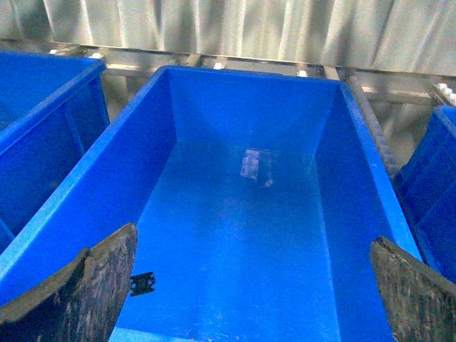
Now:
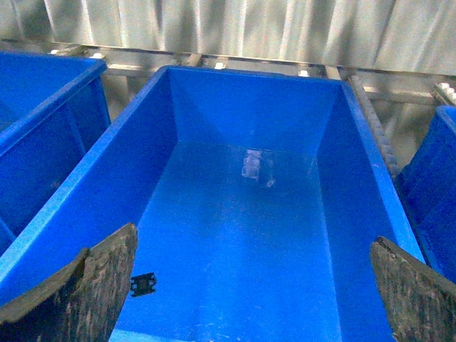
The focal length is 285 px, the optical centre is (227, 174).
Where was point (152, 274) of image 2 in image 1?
[151, 273]
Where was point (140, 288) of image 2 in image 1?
[139, 287]
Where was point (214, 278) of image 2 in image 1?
[212, 278]
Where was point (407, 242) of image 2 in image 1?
[405, 242]
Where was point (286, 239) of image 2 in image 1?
[285, 238]
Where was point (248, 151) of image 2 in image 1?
[247, 151]
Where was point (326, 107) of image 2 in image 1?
[325, 108]
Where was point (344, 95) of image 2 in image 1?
[342, 95]
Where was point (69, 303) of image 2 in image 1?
on the gripper
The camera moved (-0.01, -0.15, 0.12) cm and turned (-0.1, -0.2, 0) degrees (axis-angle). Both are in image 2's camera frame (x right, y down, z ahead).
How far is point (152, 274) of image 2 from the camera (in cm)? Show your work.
Same point in image 1: (151, 273)
Lens distortion: small
With the camera's turn undone = (151, 273) rotated by (0.1, 0.2, 0) degrees = (152, 272)
Disparity in y = 272 − 274 = -2 px, too small to triangulate
Depth by eye ≈ 40.4 cm
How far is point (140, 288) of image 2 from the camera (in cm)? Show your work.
Same point in image 1: (139, 287)
Lens distortion: small
With the camera's turn undone = (139, 287) rotated by (0.1, 0.2, 0) degrees = (140, 286)
Disparity in y = 286 − 288 = -2 px, too small to triangulate
Depth by eye ≈ 38.6 cm
